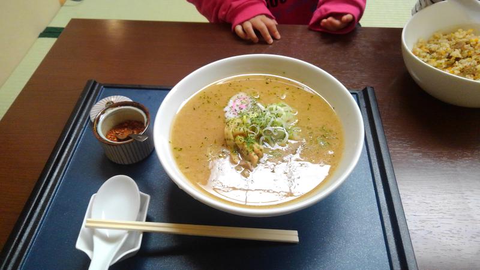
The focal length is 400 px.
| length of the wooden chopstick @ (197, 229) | 19.6 centimeters. |
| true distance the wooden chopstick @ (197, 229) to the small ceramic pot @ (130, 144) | 12.3 centimeters. |
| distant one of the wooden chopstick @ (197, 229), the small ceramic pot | The small ceramic pot. |
